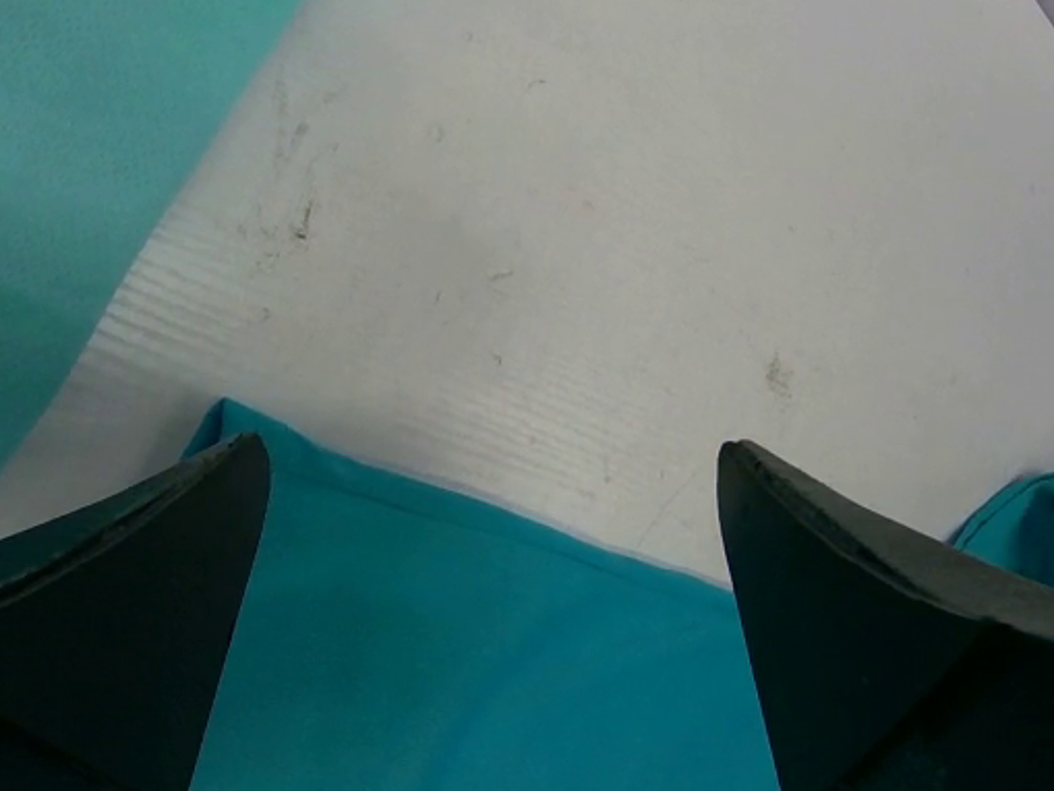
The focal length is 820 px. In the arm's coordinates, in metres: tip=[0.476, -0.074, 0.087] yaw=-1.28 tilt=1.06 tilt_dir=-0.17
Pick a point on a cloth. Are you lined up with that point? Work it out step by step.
Cloth: at (73, 13)
Spot straight below the gripper: (336, 428)
Gap right in the picture ≈ -0.065 m
Gap up in the picture ≈ 0.075 m
Picture right, in the arm's axes = (cos(yaw), sin(yaw)) = (cos(-1.28), sin(-1.28)) = (0.287, -0.958)
Picture up, in the arm's axes = (-sin(yaw), cos(yaw)) = (0.958, 0.287)
Move = gap right * picture right + gap up * picture up = -0.065 * (0.287, -0.958) + 0.075 * (0.958, 0.287) = (0.053, 0.084) m
Target = tip + move = (0.476, -0.074) + (0.053, 0.084) = (0.529, 0.010) m
Length of the move = sqrt(0.053^2 + 0.084^2) = 0.099 m
Lined up (within 0.02 m)? 0.099 >= 0.02, so no
